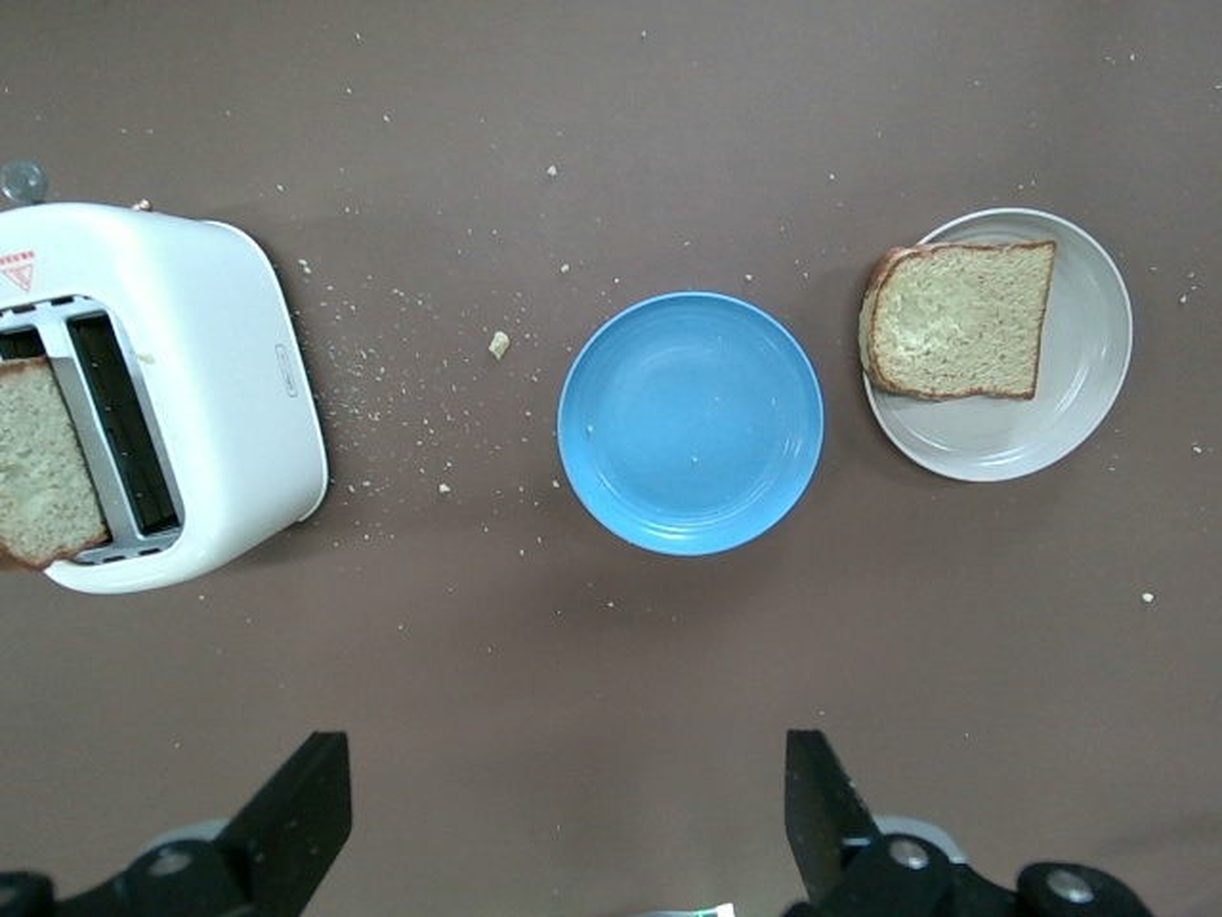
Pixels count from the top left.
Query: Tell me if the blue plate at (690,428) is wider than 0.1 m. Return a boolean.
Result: True
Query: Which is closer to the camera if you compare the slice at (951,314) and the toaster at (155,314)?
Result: The toaster.
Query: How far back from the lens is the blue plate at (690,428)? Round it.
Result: Close to 57 cm.
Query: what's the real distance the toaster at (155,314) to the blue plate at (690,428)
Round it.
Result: 36 cm
